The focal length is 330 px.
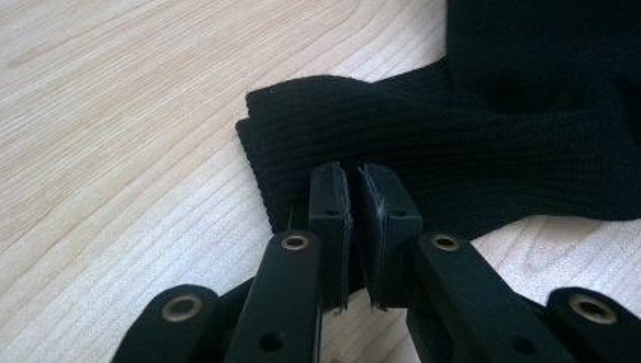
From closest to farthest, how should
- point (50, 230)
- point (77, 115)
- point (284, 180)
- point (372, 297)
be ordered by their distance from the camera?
point (372, 297) < point (284, 180) < point (50, 230) < point (77, 115)

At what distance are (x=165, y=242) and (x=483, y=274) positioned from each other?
0.342 ft

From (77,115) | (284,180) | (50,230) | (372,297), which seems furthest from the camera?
(77,115)

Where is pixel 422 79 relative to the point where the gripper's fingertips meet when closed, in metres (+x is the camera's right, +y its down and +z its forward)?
(0.033, -0.050, 0.024)

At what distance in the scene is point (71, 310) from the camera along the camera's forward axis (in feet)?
0.363

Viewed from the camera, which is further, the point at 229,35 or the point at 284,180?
the point at 229,35

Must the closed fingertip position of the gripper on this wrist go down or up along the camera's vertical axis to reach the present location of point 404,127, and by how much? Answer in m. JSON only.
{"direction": "up", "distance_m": 0.024}

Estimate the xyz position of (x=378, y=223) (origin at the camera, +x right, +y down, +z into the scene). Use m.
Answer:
(0.013, 0.009, 0.073)

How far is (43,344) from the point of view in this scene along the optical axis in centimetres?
10.7

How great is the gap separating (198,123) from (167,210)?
0.040 m

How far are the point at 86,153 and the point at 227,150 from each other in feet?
0.201

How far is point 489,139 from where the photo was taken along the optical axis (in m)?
0.113

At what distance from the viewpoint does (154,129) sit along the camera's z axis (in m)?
0.140

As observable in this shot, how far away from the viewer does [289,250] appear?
0.067 m

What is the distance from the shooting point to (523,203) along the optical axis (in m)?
0.102

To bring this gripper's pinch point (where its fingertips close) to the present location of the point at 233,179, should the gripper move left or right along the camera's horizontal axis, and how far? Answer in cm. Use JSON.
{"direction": "left", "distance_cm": 4.3}

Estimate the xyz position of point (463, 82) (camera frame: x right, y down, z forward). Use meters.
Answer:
(0.058, -0.040, 0.133)

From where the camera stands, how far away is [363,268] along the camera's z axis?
8.9cm

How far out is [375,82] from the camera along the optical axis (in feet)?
0.458

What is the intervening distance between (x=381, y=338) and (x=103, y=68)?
0.172m

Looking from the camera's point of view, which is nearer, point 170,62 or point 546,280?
point 546,280

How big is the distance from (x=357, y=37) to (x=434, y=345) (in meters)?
0.136

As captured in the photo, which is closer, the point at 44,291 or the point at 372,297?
the point at 372,297

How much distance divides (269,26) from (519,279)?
152 mm

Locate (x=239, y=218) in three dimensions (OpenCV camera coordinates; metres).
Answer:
(-0.030, 0.013, 0.121)

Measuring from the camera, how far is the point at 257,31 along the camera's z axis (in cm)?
16.1

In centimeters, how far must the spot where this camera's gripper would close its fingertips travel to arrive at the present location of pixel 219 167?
5.4
